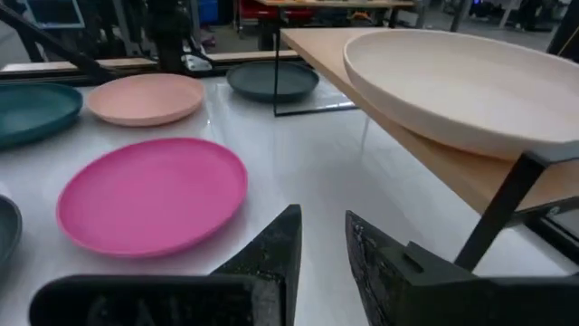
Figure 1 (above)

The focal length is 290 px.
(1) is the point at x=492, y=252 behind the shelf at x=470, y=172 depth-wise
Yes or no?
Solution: yes
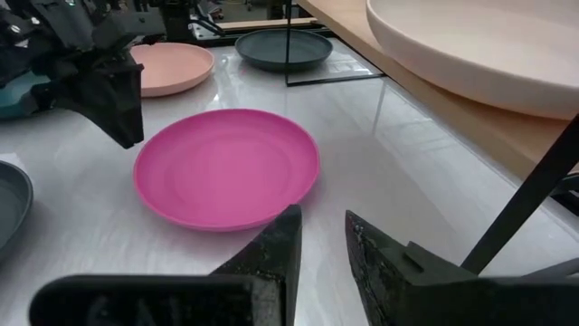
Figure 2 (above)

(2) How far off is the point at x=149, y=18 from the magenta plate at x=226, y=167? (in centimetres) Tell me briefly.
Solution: Roughly 16.6 centimetres.
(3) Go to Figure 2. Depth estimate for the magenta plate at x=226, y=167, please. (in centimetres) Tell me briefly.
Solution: Roughly 33.9 centimetres from the viewpoint.
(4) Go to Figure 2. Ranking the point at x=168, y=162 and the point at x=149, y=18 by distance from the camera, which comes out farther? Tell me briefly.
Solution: It's the point at x=168, y=162.
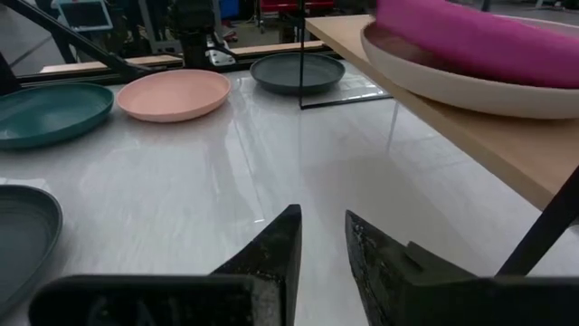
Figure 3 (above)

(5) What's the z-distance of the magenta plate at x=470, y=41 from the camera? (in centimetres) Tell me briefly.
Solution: Looks like 17.0 centimetres.
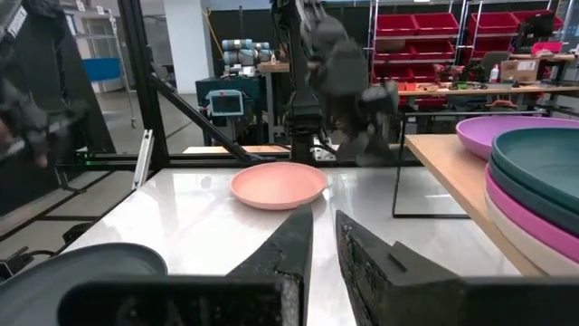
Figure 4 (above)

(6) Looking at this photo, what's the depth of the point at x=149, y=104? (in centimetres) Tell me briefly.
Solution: I'd estimate 67.1 centimetres.
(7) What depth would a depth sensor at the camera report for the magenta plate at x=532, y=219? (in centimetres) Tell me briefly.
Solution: I'd say 16.0 centimetres.
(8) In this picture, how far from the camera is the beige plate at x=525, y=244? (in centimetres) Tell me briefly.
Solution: It's roughly 16.8 centimetres from the lens.
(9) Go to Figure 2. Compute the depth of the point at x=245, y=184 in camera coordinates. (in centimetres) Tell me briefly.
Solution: Its depth is about 32.2 centimetres.
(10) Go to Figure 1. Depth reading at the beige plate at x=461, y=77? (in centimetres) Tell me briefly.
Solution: 28.1 centimetres from the camera.
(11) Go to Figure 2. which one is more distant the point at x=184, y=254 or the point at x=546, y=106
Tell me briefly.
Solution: I think the point at x=184, y=254.
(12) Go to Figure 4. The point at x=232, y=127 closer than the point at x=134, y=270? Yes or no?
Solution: no
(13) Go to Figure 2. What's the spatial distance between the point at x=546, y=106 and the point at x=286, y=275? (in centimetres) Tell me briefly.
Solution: My estimate is 15.4 centimetres.
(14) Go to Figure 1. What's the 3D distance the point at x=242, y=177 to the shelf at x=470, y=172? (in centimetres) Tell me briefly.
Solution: Estimated: 25.3 centimetres.
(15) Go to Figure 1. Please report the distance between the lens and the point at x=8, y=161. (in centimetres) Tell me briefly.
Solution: That's 38.2 centimetres.
